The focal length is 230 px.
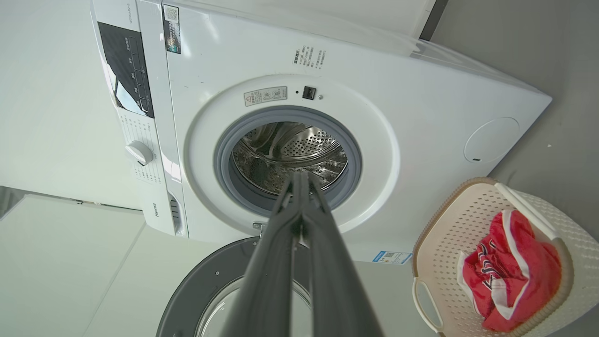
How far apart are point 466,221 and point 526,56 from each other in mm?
397

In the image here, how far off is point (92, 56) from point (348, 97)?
106.9 cm

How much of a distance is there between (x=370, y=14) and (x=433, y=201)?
2.257 feet

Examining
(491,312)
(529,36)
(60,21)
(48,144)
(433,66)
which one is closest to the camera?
(433,66)

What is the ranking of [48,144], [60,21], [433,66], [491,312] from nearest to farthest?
[433,66]
[491,312]
[60,21]
[48,144]

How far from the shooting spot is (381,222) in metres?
0.63

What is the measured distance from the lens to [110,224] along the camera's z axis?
1.34m

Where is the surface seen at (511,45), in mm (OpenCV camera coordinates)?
(522, -295, 540)

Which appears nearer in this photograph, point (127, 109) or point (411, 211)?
point (127, 109)

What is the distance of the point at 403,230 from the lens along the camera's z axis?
65.5 centimetres

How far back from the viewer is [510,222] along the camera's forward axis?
0.42 m

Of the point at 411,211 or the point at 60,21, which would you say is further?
the point at 60,21

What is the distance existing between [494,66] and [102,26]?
84.8 cm

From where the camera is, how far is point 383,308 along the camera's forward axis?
2.996ft

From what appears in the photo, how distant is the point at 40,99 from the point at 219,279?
123.3 centimetres

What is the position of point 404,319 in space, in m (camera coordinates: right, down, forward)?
(0.366, 0.521, 0.780)

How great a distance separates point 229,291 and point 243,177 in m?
0.28

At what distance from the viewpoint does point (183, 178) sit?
53.9 centimetres

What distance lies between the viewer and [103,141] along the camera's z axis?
1.15 meters

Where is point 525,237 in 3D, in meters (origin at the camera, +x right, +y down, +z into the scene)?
(0.402, 0.124, 0.393)

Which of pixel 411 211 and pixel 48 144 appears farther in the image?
pixel 48 144

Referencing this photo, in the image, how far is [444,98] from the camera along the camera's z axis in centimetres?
41.1

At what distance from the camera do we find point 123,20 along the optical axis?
344 millimetres
